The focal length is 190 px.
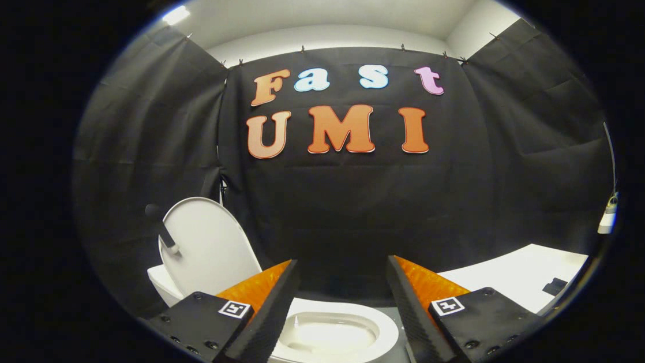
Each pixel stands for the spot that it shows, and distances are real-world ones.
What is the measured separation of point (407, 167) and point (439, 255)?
2.361 feet

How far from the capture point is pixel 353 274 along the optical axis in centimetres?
109.9

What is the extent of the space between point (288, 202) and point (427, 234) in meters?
0.925

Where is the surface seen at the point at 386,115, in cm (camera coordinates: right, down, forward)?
(38.9, -47.6, 103.8)

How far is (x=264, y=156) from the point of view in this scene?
1236mm

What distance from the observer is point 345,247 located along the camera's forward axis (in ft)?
3.645

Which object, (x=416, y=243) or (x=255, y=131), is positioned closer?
(x=416, y=243)

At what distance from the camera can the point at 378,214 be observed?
3.454ft

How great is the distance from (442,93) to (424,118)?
30.2 cm

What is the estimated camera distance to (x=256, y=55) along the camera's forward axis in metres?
1.335

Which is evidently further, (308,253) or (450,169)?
(308,253)

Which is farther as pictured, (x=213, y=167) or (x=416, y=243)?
(x=213, y=167)

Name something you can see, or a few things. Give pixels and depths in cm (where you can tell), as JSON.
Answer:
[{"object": "toilet lid", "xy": [209, 250]}, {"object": "white counter", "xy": [518, 276]}, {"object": "black cloth wall", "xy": [344, 213], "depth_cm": 110.6}, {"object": "uncovered toilet bowl", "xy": [330, 337]}]

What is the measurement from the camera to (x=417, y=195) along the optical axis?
0.995 metres

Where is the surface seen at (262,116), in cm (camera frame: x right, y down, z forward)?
(-44.9, -54.0, 123.5)

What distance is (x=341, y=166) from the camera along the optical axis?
1107mm

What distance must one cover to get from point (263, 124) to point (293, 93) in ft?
1.080

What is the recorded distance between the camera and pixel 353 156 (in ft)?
3.575
